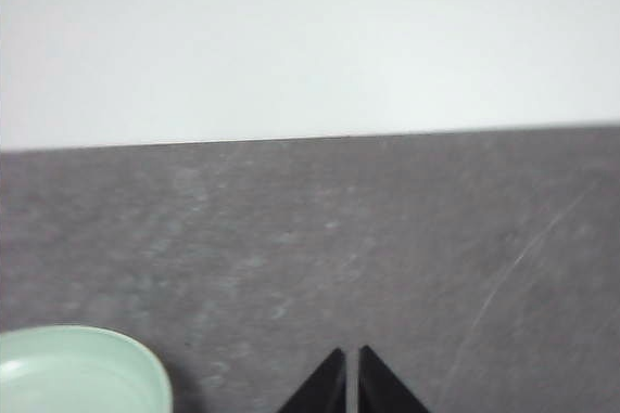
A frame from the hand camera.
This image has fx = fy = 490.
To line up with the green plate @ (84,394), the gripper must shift left.
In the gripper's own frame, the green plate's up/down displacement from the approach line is 4.6in down.
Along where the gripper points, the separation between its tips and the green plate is 5.5in.
